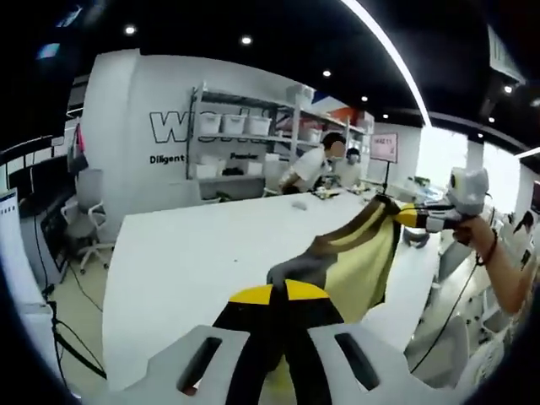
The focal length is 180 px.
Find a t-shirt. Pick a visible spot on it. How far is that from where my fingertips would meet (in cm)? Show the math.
Where the fingertips would meet: pixel (270, 271), depth ~ 12.4 cm
T-shirt: pixel (312, 164), depth ~ 177.7 cm
Ahead = object depth - fingertip depth = 177.7 - 12.4 = 165.3 cm
Right of the fingertips ~ 39.5 cm
Down from the fingertips ~ -43.1 cm
Total distance = sqrt(ahead**2 + right**2 + down**2) = sqrt(165.3**2 + 39.5**2 + (-43.1)**2) = 175.3 cm
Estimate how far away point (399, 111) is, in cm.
396.9
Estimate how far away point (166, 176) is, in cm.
226.9
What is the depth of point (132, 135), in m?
1.740
